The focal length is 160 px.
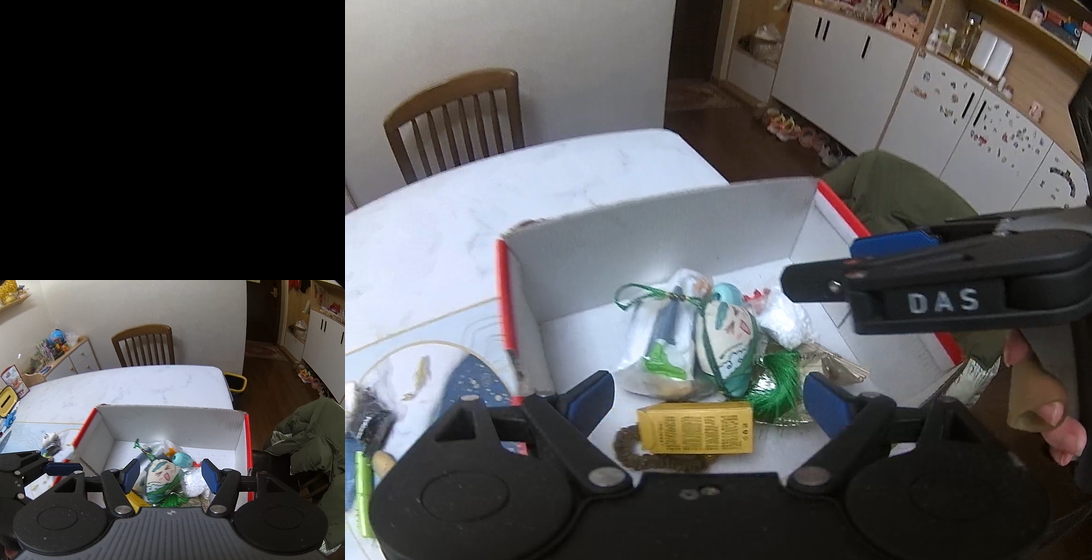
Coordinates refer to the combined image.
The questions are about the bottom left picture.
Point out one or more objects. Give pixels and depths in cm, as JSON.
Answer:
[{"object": "box", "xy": [170, 417], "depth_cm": 27.7}, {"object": "teal ball", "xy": [182, 460], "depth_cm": 27.7}, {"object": "doll", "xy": [162, 479], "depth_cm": 23.0}]

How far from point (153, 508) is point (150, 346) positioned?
1.228 meters

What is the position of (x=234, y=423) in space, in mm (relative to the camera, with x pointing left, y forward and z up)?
(-105, 251, 0)

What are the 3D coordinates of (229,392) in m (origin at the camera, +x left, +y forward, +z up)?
(-0.166, 0.432, 0.088)

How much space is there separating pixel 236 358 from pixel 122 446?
3.880 ft

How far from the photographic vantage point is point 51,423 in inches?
18.22

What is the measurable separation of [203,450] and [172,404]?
0.162 m

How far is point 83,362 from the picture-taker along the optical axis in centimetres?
111.7

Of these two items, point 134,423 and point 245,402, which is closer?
point 134,423

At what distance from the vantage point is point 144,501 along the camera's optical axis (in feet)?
0.798

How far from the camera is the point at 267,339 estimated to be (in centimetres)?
221.6

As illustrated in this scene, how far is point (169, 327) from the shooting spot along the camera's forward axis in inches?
36.24

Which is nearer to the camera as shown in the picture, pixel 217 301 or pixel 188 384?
pixel 188 384

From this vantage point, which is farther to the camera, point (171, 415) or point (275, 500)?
point (171, 415)

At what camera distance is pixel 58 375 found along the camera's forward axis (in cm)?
86.8

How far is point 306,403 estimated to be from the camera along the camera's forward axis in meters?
1.302

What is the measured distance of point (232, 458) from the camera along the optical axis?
0.295 metres

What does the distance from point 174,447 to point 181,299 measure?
3.511ft
